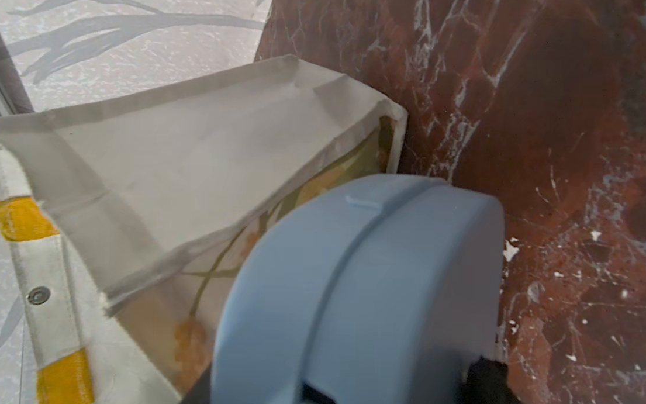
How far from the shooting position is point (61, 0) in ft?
1.701

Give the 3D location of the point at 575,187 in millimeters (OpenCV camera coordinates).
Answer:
(120, -7, 181)

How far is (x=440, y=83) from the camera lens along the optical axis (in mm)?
253

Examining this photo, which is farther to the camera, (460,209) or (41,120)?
(41,120)

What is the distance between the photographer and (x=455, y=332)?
0.270 feet

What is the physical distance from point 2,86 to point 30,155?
562 mm

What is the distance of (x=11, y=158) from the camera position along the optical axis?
0.210 metres

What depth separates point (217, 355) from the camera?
0.080 m

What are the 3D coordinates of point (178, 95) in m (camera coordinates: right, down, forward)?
(-0.100, -0.070, 0.273)

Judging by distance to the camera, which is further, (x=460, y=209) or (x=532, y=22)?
(x=532, y=22)

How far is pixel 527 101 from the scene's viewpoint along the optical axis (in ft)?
0.640

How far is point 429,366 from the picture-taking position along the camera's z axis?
7.3 cm

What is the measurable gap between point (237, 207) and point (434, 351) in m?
0.151

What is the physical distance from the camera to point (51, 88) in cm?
67.6

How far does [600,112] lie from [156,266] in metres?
0.205

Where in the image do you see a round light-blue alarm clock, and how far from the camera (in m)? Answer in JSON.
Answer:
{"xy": [356, 314], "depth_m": 0.070}

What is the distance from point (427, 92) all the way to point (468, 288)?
206mm

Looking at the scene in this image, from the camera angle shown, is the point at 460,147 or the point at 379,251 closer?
the point at 379,251
